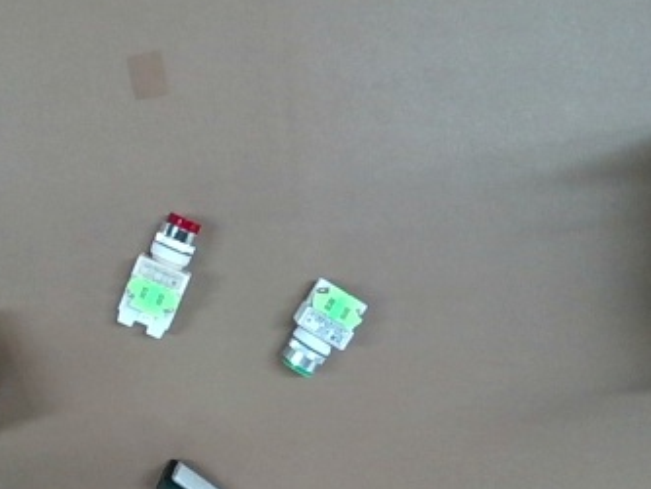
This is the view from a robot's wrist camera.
From the viewpoint of this photo, the red button seen at [161, 280] is 49.6cm away.
From the viewpoint of this photo, point [528, 317] is 56.1cm away.
From the viewpoint of this photo, point [470, 439] is 56.1cm away.
From the viewpoint of this photo, point [278, 355] is 53.8cm away.
From the viewpoint of this photo, point [110, 63] is 51.2cm away.
From the viewpoint of this photo, point [235, 450] is 53.7cm away.
